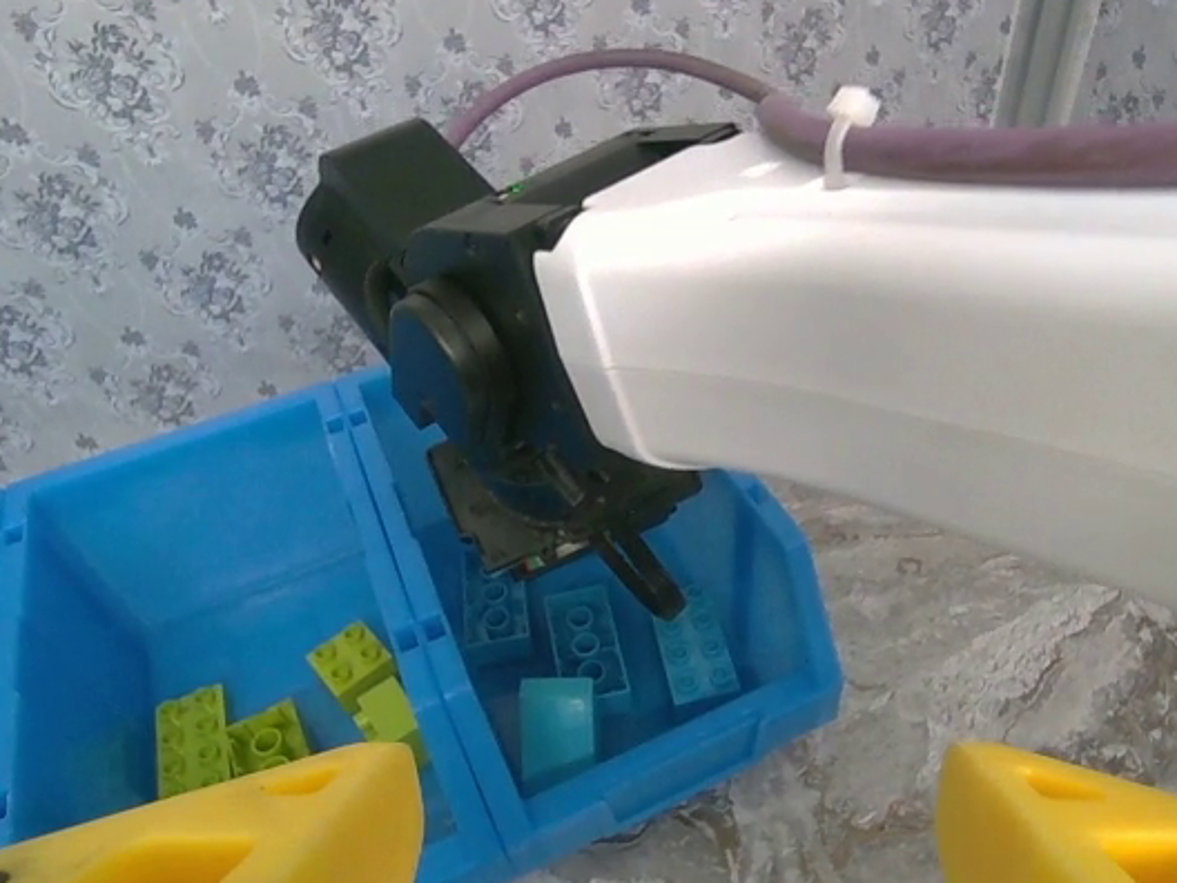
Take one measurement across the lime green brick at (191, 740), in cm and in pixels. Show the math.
True size ~ 3.3 cm
Edges: (156, 745), (226, 737)
Size in pixels = sqrt((226 - 156)**2 + (745 - 737)**2) = 70 px
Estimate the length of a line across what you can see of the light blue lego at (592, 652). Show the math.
True size ~ 3.1 cm
Edges: (555, 661), (618, 646)
Size in pixels = sqrt((618 - 555)**2 + (661 - 646)**2) = 65 px
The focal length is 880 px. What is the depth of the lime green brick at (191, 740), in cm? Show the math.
Depth = focal length * true size / size in pixels = 880 * 3.3 / 70 = 41.5 cm
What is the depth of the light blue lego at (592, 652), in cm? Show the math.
Depth = focal length * true size / size in pixels = 880 * 3.1 / 65 = 42.0 cm
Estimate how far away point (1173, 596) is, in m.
0.116
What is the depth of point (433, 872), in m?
0.319
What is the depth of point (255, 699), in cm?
43.4
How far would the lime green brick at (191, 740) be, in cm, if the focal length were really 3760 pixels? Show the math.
Depth = focal length * true size / size in pixels = 3760 * 3.3 / 70 = 177.3 cm
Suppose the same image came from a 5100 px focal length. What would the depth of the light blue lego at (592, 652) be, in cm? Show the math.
Depth = focal length * true size / size in pixels = 5100 * 3.1 / 65 = 243.2 cm
